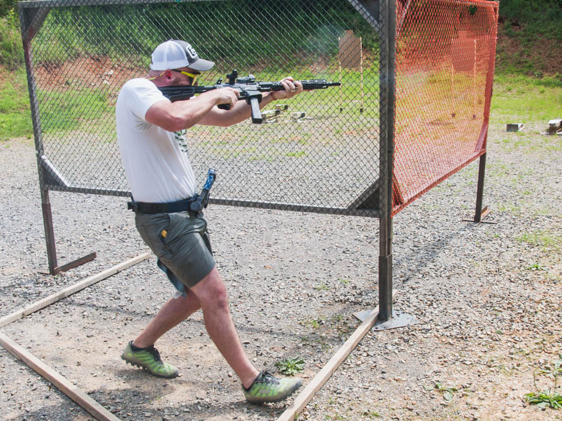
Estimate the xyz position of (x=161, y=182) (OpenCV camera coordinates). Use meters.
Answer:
(-0.62, -0.15, 2.88)

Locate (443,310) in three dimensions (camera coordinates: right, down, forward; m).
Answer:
(1.20, 0.74, 4.09)

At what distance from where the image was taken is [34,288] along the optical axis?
4743 mm

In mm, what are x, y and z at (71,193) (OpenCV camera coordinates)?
(-3127, -249, 8228)

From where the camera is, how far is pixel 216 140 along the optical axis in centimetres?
1017

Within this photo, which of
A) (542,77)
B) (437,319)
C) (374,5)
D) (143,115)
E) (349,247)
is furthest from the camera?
(542,77)

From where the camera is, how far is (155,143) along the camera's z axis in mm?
2840

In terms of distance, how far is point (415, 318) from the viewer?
3.99 metres

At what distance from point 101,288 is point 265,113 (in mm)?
8113

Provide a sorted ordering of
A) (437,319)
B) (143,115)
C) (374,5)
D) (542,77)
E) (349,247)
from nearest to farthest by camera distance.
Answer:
(143,115), (374,5), (437,319), (349,247), (542,77)

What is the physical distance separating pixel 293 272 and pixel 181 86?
2394 mm

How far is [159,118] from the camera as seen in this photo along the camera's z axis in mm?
2618

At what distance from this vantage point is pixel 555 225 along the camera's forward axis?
233 inches

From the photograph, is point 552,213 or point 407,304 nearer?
point 407,304

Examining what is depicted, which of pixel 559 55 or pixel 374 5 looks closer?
pixel 374 5

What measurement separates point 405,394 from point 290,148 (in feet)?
25.9

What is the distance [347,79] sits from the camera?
514 centimetres

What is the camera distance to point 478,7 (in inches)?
191

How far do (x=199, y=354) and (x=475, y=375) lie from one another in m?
1.70

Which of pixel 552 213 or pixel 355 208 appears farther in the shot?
pixel 552 213

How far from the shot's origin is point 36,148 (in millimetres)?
4746

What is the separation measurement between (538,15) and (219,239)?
20843mm

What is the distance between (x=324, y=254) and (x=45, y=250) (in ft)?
9.39
